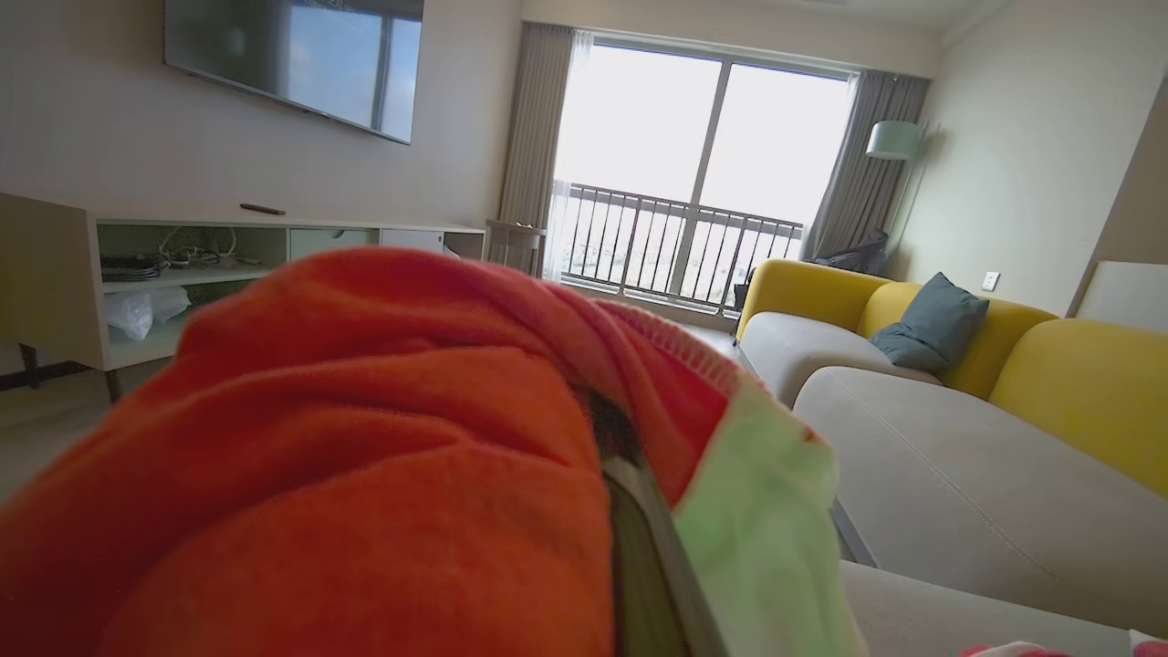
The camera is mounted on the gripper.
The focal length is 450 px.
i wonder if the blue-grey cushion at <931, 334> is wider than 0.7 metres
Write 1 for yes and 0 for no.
0
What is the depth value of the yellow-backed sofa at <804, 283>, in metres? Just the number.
2.501
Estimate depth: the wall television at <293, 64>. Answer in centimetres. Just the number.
159.2
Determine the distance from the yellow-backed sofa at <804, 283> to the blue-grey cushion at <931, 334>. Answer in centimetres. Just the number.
99.2
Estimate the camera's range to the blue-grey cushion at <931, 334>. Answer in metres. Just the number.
1.546
